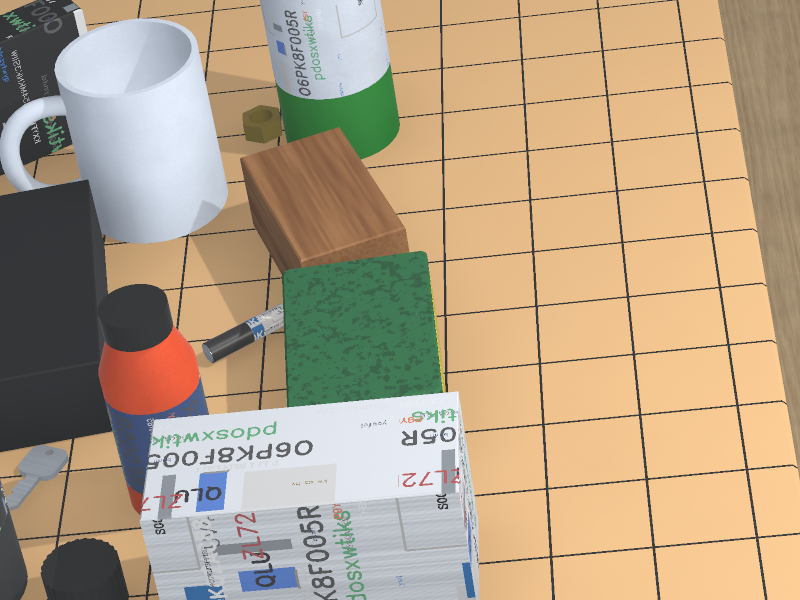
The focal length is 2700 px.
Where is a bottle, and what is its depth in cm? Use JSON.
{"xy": [144, 375], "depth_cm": 113.9}
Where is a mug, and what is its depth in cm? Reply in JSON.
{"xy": [135, 134], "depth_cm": 131.6}
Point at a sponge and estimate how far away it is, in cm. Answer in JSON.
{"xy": [361, 331], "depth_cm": 120.9}
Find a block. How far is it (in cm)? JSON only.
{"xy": [319, 204], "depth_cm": 128.8}
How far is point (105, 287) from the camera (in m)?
1.317
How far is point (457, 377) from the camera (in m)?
1.239
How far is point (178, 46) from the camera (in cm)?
135.5
